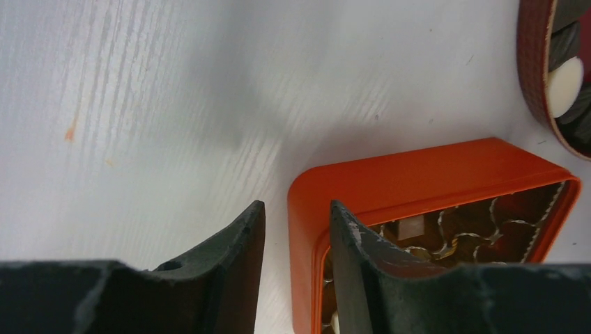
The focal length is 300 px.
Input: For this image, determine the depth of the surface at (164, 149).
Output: 16.0 cm or so.
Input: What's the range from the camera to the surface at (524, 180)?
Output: Roughly 17.7 cm from the viewpoint.
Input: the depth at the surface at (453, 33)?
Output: That's 17.7 cm.
